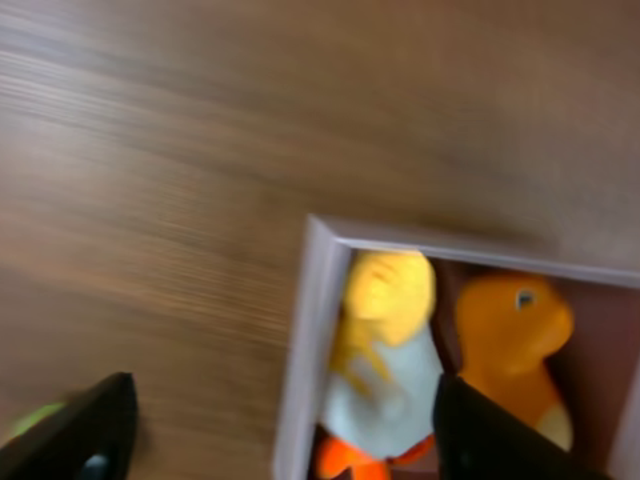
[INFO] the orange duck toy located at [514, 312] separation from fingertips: 21.5 cm
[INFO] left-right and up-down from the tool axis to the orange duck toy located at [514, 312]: right by 13.7 cm / down by 8.1 cm
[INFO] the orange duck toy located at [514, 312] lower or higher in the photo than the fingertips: higher
